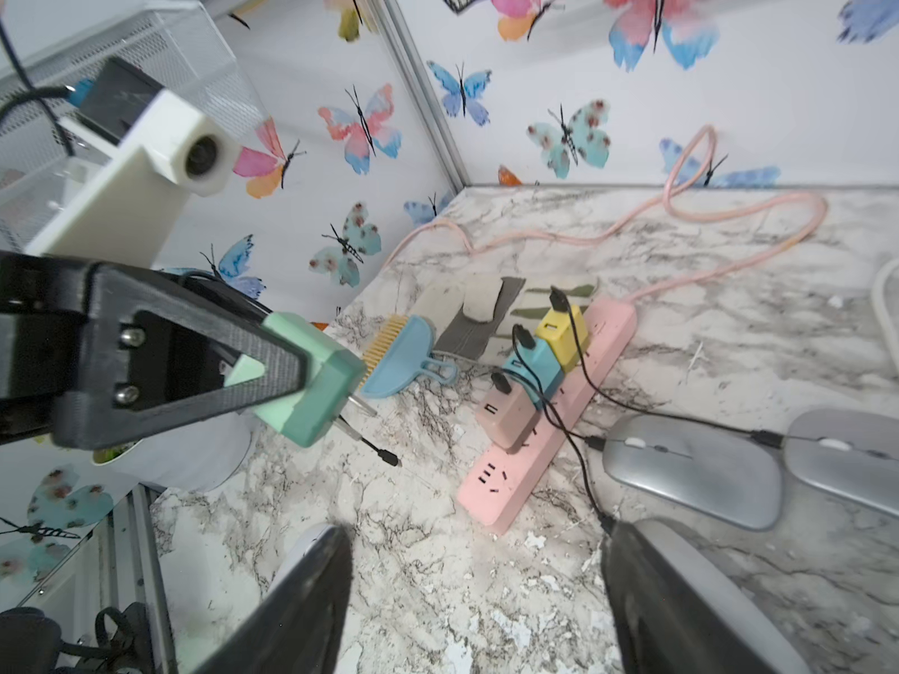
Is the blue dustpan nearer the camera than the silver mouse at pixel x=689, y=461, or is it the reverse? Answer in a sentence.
The silver mouse is the nearer one.
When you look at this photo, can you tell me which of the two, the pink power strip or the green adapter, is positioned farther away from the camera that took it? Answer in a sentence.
The pink power strip is farther.
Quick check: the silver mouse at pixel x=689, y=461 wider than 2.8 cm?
Yes
